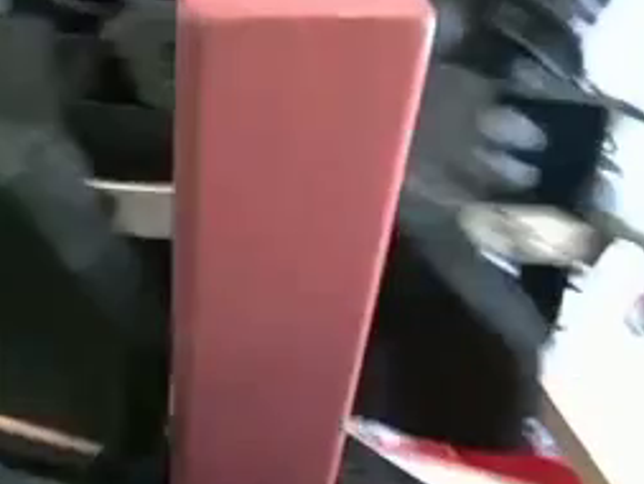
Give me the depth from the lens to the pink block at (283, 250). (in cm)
The estimated depth of the pink block at (283, 250) from the camera is 6.2 centimetres.
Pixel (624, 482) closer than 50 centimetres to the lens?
no
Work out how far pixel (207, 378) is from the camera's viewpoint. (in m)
The z-distance from the camera to pixel (207, 378) is 0.068 metres.
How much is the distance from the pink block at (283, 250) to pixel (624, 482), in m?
From the pink block at (283, 250) to pixel (624, 482) it is 0.889 metres.
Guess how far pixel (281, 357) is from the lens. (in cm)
In this image, the depth of pixel (281, 357) is roughly 6.8 centimetres.
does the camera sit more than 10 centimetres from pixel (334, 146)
no
